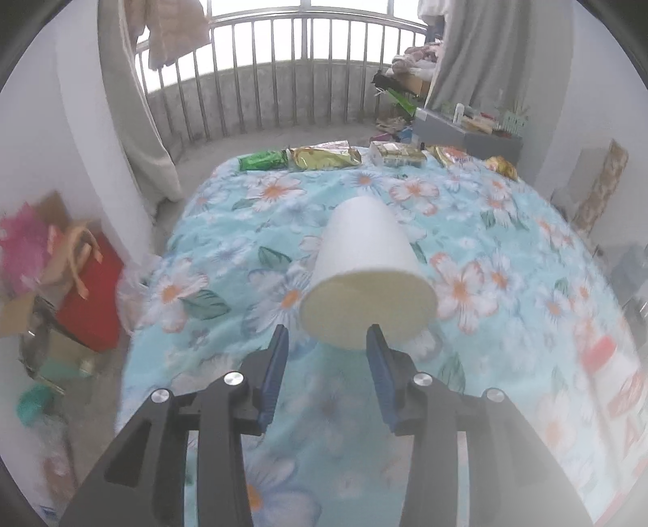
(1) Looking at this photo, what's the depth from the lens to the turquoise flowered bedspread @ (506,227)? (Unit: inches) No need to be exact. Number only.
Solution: 9
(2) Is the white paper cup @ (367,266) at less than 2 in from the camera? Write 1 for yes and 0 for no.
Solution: 0
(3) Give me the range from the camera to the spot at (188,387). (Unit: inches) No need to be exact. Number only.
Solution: 5
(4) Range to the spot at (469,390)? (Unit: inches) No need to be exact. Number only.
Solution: 5
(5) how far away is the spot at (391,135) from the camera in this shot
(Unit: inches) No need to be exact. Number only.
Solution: 67
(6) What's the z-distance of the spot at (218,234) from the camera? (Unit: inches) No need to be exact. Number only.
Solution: 9
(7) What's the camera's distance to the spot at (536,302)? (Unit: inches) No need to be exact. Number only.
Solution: 7
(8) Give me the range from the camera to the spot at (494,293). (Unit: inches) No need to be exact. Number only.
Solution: 7
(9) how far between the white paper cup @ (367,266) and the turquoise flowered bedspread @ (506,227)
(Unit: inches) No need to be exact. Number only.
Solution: 9
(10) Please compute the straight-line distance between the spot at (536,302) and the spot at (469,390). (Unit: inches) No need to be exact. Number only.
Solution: 5
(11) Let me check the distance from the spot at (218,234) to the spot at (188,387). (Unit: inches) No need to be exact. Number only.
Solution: 6
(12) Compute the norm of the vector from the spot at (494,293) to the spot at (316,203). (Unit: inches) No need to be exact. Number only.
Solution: 7
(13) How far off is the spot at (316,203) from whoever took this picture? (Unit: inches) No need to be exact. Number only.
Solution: 10
